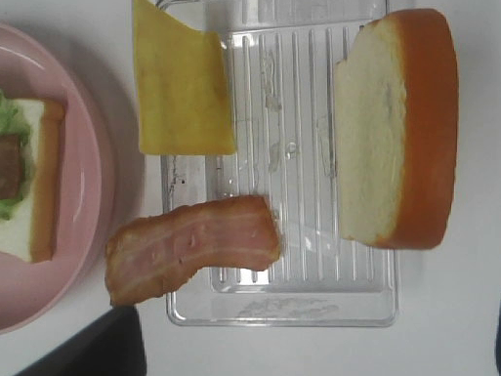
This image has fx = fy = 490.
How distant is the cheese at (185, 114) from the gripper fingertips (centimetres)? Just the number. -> 20.5
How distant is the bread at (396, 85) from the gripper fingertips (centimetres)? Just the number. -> 10.3
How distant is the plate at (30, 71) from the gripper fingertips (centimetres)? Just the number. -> 31.3
